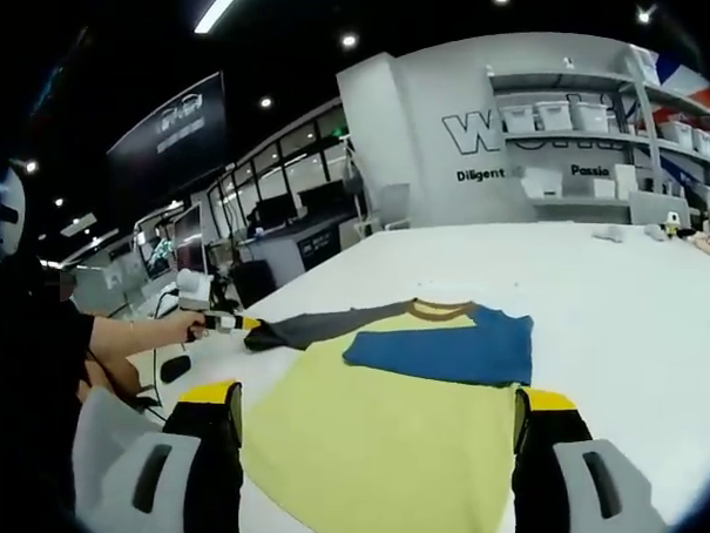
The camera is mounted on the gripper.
Q1. What is the true 3D distance from point (577, 334) to point (357, 263)? Give it in feet.
A1. 2.3 feet.

Q2. Tell me how far into the scene point (357, 263) sits, measured from the camera. Give it in feet.
A2. 2.9 feet.

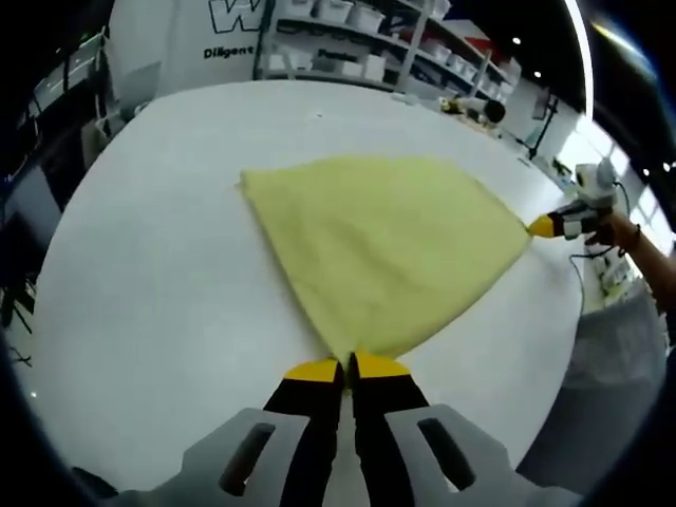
Q3. What is the true 3D distance from point (280, 173) to point (325, 148)? Give it in feet.
A3. 0.4 feet.

Q4. Tell me how far into the scene point (239, 223) sits, measured from the camera. Give it in feet.
A4. 0.6 feet.

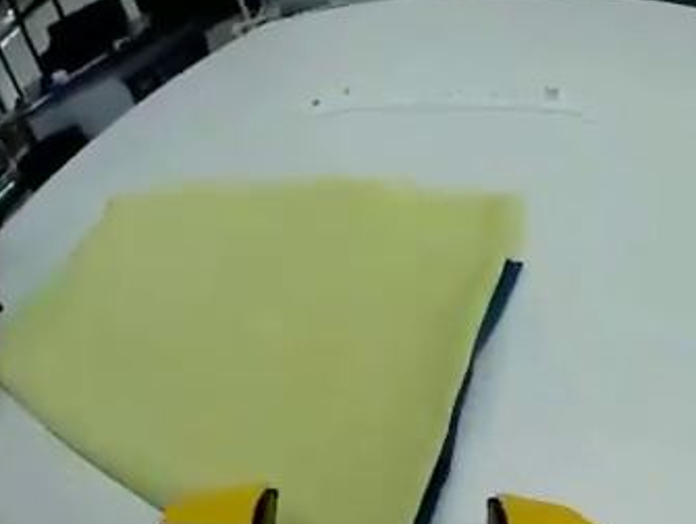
Q5. What is the true 3D distance from point (426, 327) to point (507, 441)? Give it in feet.
A5. 0.2 feet.

Q6. Tell me how far into the scene point (507, 441) sits, measured from the camera. Give it in feet.
A6. 0.5 feet.

